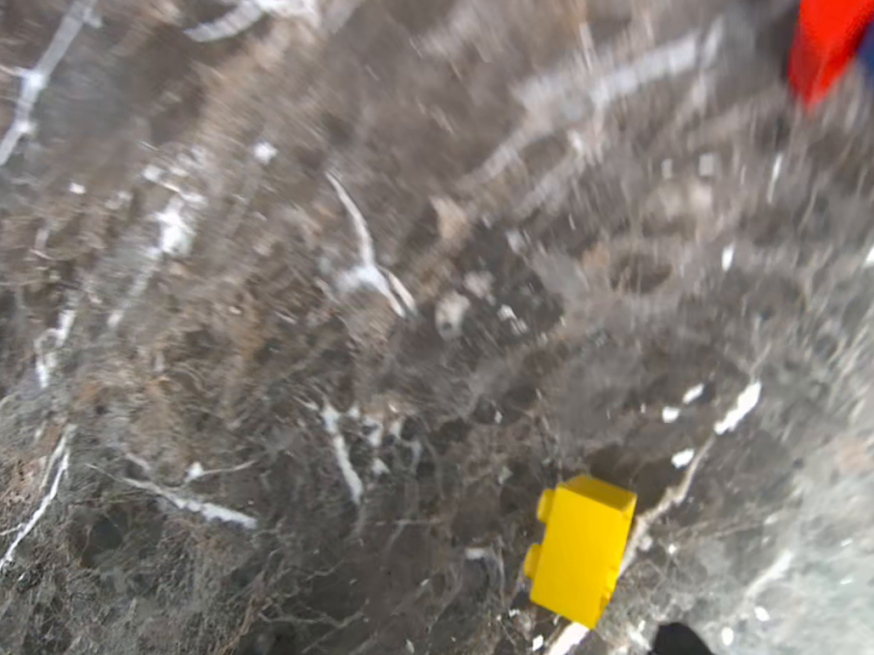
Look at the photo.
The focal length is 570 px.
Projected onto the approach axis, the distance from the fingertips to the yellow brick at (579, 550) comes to 5.4 centimetres.
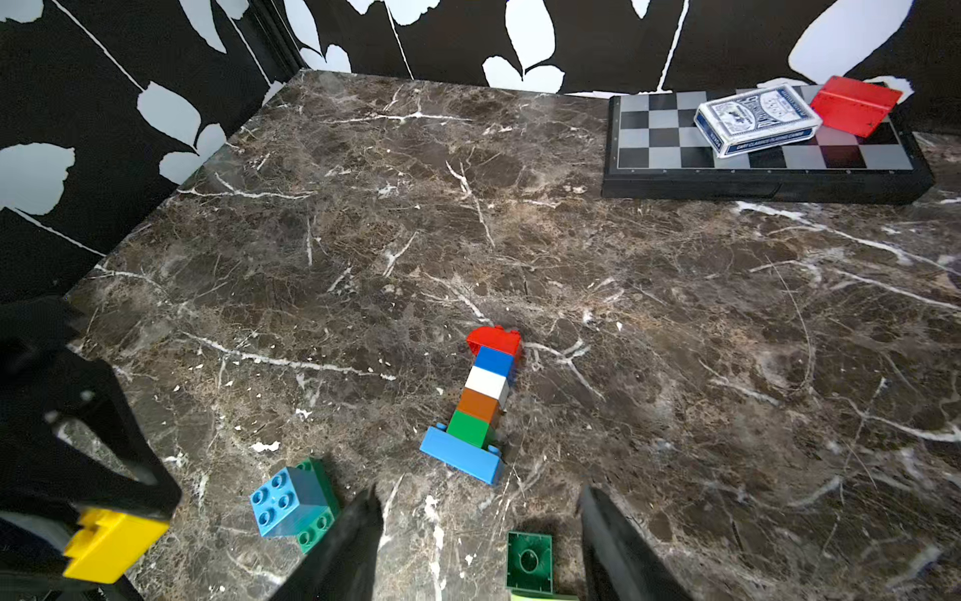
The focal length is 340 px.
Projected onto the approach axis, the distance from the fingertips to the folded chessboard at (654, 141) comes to 36.9 centimetres.
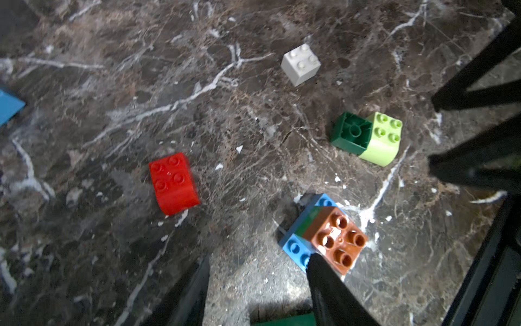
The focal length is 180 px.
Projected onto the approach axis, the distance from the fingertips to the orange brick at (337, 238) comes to 2.8 centimetres.
